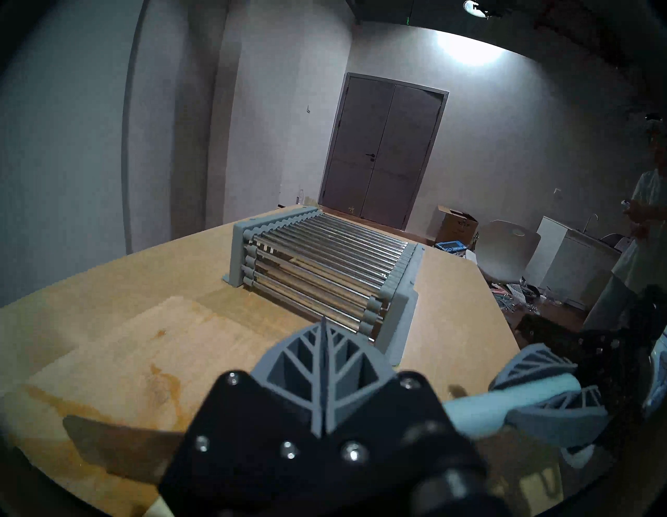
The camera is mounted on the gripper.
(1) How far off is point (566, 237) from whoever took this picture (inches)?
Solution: The camera is 105.3 inches from point (566, 237).
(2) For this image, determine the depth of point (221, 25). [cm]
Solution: 142.6 centimetres or so.
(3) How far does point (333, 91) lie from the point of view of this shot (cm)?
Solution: Depth: 353.3 centimetres.
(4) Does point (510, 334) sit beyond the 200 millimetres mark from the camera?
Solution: yes
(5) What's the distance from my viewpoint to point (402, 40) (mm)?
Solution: It's roughly 3278 millimetres from the lens.
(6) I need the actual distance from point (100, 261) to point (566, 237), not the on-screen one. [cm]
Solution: Around 438.4 centimetres.
